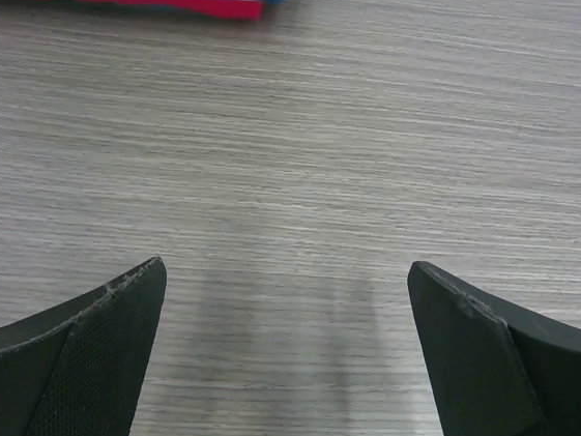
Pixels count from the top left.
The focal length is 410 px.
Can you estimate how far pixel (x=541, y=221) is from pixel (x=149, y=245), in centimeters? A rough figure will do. Roughly 21 centimeters
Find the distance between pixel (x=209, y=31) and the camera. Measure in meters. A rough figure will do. Roughly 0.26 meters
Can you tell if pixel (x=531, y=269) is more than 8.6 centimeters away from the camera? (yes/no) Yes
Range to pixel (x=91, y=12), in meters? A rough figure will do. Roughly 0.26 meters
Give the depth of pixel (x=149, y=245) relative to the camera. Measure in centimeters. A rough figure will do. Roughly 20 centimeters
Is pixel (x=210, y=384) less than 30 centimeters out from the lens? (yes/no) Yes
